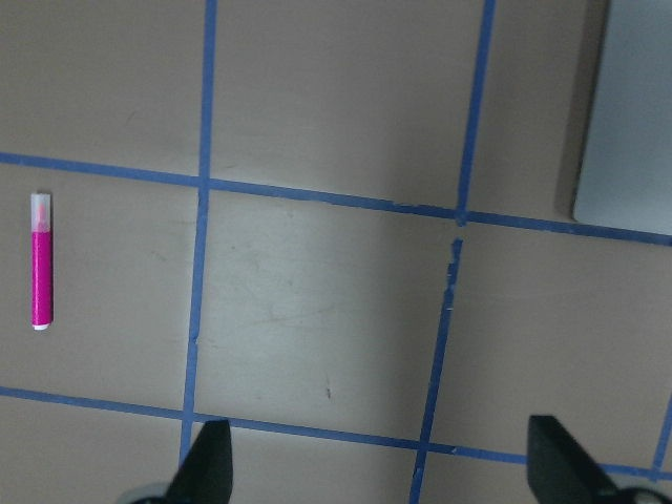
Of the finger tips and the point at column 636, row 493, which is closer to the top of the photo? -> The finger tips.
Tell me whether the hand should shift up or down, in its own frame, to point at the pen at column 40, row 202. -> Up.
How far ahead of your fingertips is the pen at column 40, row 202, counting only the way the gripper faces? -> 29.7 centimeters.
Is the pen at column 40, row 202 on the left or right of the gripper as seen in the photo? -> Left.
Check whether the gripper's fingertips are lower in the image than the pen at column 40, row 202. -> Yes.
